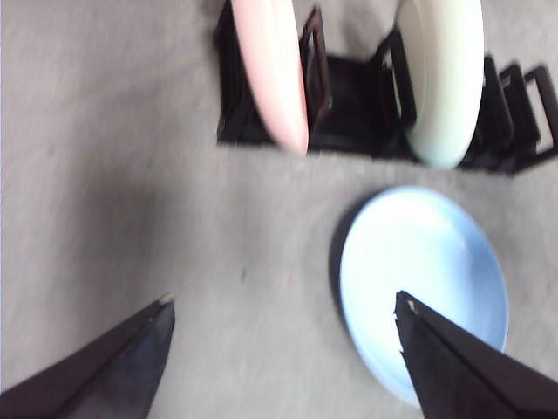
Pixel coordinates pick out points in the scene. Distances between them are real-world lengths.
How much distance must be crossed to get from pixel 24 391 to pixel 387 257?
36.0cm

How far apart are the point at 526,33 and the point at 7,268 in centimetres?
74.4

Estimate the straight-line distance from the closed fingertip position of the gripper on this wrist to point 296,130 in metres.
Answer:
0.196

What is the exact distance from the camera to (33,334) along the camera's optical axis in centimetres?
26.9

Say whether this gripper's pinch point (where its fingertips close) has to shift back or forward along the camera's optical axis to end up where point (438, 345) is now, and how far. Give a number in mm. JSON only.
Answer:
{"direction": "back", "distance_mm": 31}

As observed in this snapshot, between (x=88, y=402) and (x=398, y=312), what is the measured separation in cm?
8.2

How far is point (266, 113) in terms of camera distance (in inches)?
11.41

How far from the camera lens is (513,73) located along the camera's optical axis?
46.4cm

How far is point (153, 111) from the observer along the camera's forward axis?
0.351 m

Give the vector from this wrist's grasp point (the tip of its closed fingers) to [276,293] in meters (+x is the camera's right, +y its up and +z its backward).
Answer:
(-0.009, -0.043, -0.222)

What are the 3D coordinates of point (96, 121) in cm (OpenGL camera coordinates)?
(-15.6, 7.3, -32.9)

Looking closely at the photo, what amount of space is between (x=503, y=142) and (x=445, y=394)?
1.343 ft

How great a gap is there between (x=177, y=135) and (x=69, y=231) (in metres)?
0.119

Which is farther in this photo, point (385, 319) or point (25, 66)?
point (385, 319)

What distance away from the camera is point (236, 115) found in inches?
12.75

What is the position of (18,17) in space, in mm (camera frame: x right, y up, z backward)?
(-223, 161, -330)

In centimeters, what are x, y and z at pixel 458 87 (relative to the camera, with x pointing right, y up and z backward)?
(12.9, 9.1, -29.8)

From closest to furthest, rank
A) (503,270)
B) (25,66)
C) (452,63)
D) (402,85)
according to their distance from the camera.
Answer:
1. (452,63)
2. (25,66)
3. (402,85)
4. (503,270)

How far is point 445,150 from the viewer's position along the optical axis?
0.341 m

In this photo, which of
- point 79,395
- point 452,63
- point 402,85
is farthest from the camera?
point 402,85

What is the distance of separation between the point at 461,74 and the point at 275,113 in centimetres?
14.0

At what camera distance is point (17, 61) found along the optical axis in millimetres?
319

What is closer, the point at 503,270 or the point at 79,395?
the point at 79,395

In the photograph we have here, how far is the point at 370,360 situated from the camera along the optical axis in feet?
1.128

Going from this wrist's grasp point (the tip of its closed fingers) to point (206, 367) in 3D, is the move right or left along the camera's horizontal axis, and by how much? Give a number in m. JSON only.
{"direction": "left", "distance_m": 0.062}

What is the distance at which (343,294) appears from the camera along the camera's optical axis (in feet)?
1.168

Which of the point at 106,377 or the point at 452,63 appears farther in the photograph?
the point at 452,63
